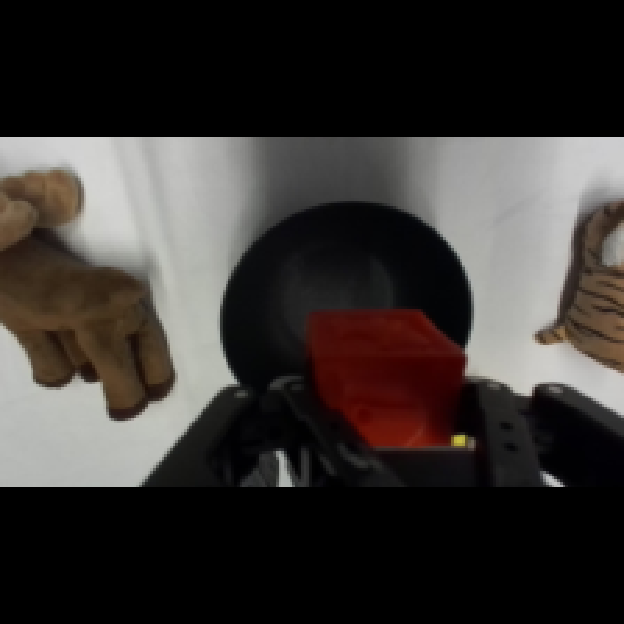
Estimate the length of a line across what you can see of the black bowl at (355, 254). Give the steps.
Actual size ~ 16.1 cm
Edge pixels: (224, 312), (459, 262)
Apparent size = sqrt((459 - 224)**2 + (312 - 262)**2) = 240 px
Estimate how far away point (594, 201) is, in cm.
26.9
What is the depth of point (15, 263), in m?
0.229
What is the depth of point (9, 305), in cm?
23.3
